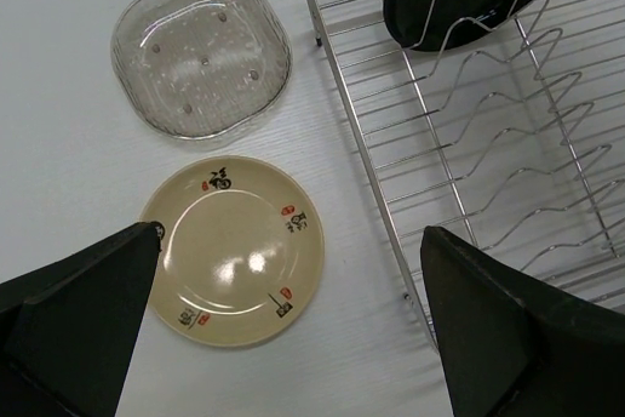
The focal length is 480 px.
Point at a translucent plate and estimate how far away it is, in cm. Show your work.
Pixel: (200, 47)
Edge pixels: (129, 99), (276, 19)
Size in pixels = sqrt((276 - 129)^2 + (99 - 19)^2) = 167 px
Physical size ≈ 14.6 cm
Distance from the camera = focal length * physical size / size in pixels = 480 * 14.6 / 167 = 42.0 cm
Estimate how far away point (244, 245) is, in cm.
39.3
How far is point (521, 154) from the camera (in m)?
0.42
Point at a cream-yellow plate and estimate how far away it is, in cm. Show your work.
Pixel: (241, 260)
Edge pixels: (224, 158), (245, 344)
Size in pixels = sqrt((245 - 224)^2 + (344 - 158)^2) = 187 px
Physical size ≈ 15.1 cm
Distance from the camera = focal length * physical size / size in pixels = 480 * 15.1 / 187 = 38.8 cm
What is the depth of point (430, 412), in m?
0.38
